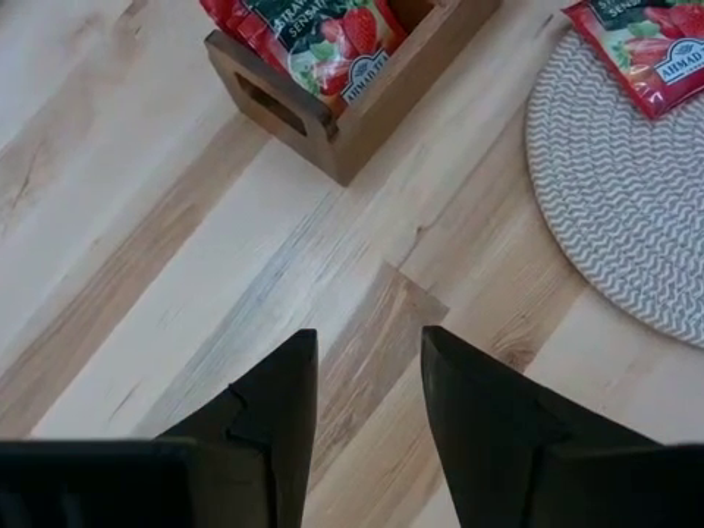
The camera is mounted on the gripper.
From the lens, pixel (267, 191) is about 25.3 cm away.
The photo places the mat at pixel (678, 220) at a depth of 22.7 cm.
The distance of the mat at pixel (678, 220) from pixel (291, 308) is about 18.8 cm.
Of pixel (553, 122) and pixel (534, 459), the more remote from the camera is pixel (553, 122).
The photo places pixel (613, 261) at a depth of 22.6 cm.
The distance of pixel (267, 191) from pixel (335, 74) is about 6.9 cm.
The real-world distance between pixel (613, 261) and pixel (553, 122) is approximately 7.4 cm.
